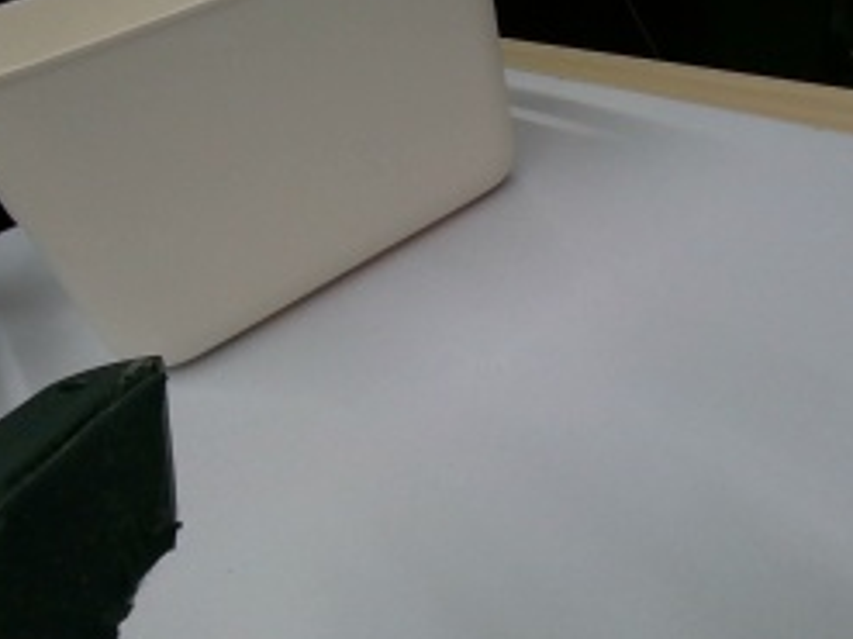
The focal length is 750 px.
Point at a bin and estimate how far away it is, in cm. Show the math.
Position in the image: (233, 119)
Opposite edges: (9, 211), (498, 50)
Apparent span = sqrt((498 - 9)^2 + (211 - 50)^2) = 515 px
Real span: about 23.2 cm
Distance from the camera = focal length * real span / apparent span = 750 * 23.2 / 515 = 33.8 cm
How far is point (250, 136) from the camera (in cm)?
31.6
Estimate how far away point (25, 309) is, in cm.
43.7
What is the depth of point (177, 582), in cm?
25.6
